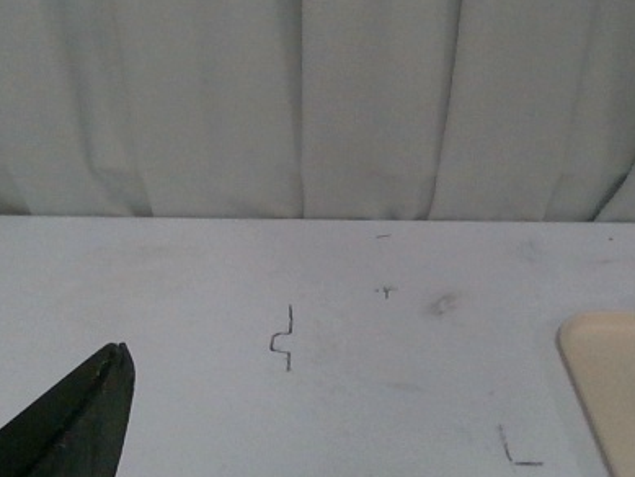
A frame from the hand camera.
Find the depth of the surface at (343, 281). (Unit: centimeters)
54 centimeters.
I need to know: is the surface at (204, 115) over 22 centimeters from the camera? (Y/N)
Y
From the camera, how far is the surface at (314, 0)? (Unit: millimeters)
Looks like 465 millimeters.
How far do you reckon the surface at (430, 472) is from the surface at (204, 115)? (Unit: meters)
Looks like 0.32 meters.
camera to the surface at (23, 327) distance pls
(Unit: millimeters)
Looks like 492 millimeters.
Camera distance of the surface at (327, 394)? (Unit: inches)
About 17 inches.
